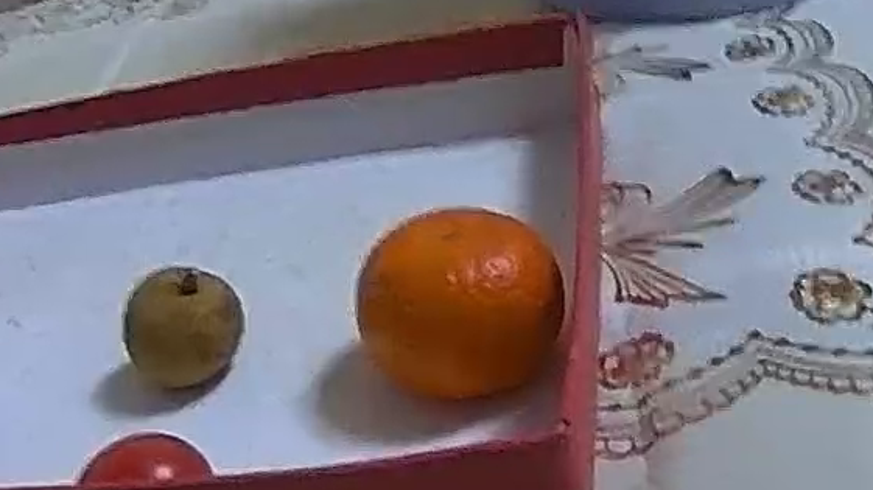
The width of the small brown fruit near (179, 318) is 2.8 centimetres.
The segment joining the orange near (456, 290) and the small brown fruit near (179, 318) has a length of 6.8 centimetres.
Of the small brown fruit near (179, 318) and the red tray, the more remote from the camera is the red tray.
